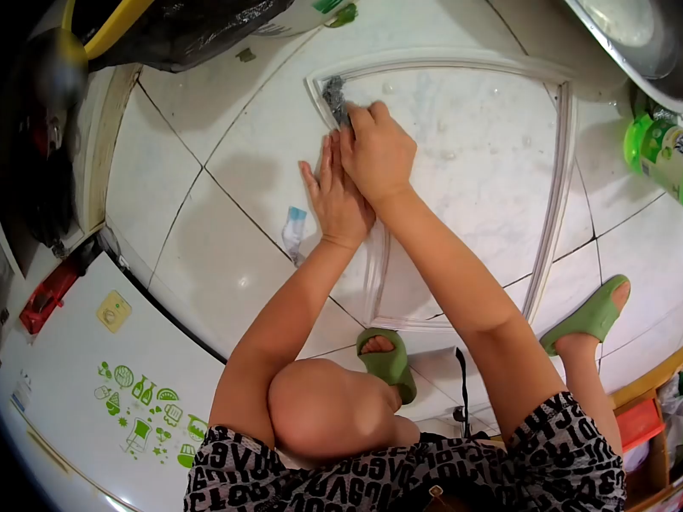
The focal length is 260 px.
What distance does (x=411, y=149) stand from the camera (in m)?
0.28

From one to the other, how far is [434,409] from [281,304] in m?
0.73

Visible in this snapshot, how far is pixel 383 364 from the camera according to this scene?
0.54 metres

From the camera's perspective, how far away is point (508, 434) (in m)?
0.17

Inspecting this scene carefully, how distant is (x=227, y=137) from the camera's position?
1.212ft

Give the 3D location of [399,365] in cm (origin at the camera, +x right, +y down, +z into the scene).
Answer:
(12.4, 24.4, 53.8)

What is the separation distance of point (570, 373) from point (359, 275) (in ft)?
1.58

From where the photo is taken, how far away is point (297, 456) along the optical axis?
8.40 inches

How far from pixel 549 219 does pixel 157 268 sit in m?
0.95

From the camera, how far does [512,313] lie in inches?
9.35

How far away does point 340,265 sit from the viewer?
0.38 meters

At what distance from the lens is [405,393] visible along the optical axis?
1.846 ft

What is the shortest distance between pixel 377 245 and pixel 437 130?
19.9cm

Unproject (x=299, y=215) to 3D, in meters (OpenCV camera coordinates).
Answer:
(-0.070, -0.067, 0.426)

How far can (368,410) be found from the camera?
0.817 ft

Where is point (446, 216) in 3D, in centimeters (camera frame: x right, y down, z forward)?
(15.3, -5.8, 36.3)

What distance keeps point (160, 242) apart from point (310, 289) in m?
0.50
